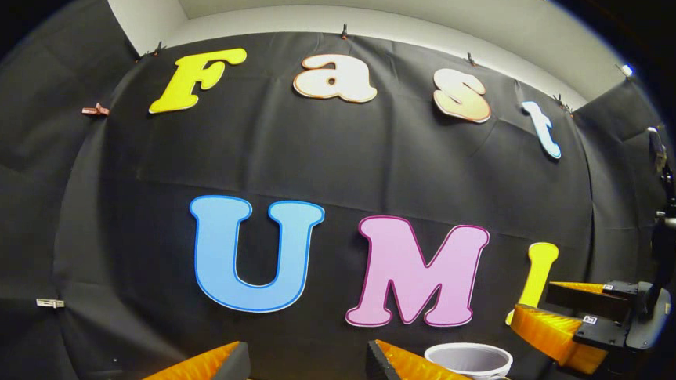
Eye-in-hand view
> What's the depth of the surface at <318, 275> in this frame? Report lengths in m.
Its depth is about 0.550 metres.
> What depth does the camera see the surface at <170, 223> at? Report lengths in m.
About 0.524 metres from the camera.
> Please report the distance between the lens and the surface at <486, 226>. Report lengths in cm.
Around 64.1 centimetres.
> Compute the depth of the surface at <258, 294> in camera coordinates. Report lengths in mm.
Close to 513 millimetres.
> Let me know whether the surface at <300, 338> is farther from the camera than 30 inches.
No.
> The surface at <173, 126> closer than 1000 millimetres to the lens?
Yes.
